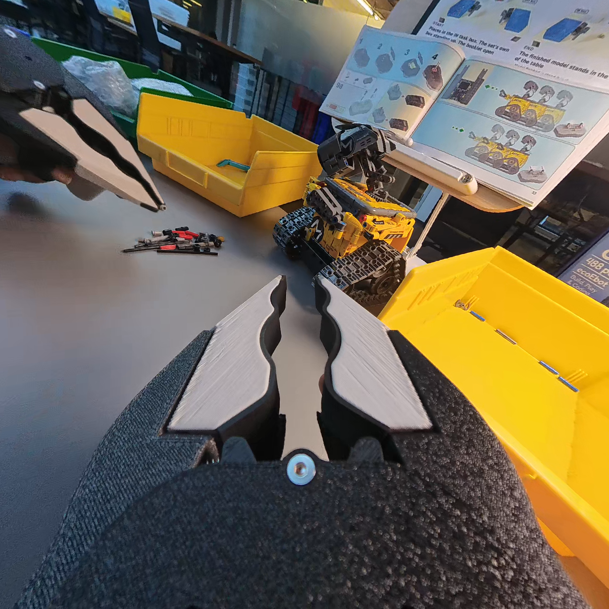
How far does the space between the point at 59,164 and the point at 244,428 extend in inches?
11.09

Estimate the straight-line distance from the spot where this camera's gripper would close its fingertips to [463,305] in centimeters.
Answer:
36.4

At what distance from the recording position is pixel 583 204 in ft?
3.770

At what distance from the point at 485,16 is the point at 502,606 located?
556mm

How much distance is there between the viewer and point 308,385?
0.706ft

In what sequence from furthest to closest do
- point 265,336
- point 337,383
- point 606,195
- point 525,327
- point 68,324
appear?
point 606,195 > point 525,327 > point 68,324 > point 265,336 > point 337,383

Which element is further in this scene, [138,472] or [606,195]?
[606,195]

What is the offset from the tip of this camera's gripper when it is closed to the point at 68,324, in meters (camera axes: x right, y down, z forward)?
(-0.173, 0.029, 0.035)

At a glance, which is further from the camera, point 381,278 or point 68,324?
point 381,278

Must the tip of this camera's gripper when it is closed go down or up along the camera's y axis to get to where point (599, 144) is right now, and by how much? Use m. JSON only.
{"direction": "up", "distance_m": 0.764}

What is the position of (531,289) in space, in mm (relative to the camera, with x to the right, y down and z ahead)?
(320, -21, 360)

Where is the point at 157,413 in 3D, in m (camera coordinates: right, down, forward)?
(-0.038, 0.028, 0.066)

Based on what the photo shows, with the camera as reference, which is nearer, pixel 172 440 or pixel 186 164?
pixel 172 440

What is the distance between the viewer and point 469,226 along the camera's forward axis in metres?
1.939

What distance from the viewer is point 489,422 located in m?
0.177

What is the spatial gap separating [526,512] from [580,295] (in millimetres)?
421

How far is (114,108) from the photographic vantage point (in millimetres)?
435

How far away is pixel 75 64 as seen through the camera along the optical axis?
405mm

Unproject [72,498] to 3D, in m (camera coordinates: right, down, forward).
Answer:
(-0.109, 0.091, 0.120)

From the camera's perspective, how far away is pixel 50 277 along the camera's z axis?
21.3cm

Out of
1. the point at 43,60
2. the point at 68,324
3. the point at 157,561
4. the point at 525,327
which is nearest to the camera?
the point at 157,561

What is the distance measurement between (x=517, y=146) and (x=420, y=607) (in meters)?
0.431

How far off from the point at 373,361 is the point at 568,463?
30.5cm

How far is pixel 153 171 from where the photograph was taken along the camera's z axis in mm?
433

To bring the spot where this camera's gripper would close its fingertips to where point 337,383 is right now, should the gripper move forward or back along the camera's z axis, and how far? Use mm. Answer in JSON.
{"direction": "back", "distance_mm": 78}

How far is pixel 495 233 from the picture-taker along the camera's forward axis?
188.5 cm

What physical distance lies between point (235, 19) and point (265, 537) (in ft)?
22.310
